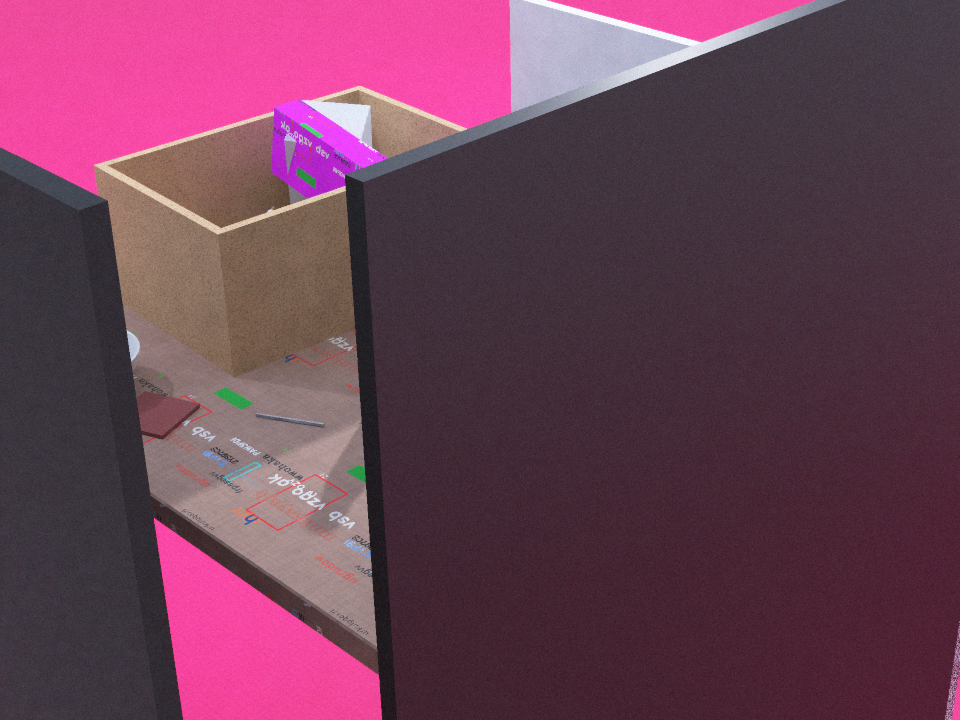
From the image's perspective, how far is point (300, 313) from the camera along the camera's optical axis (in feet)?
5.915

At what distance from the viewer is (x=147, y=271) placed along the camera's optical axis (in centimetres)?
185.0

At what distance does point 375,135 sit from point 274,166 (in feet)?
0.556

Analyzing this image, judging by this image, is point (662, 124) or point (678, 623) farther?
point (678, 623)

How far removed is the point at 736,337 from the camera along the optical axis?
1530 mm

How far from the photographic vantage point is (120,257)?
1.893 m

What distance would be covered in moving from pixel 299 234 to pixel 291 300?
76 mm

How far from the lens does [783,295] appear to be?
5.130 feet

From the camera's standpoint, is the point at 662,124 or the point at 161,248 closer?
the point at 662,124

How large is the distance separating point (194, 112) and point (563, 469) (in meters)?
3.642

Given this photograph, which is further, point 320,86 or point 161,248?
point 320,86

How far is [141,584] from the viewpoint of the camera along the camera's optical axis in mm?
1110

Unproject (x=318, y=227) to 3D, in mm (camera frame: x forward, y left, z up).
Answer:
(1776, 175, 144)

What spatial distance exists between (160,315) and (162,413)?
7.76 inches

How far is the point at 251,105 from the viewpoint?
4.876m

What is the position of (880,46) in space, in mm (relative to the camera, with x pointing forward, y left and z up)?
(1534, -376, 294)

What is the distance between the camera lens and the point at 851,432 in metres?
1.755
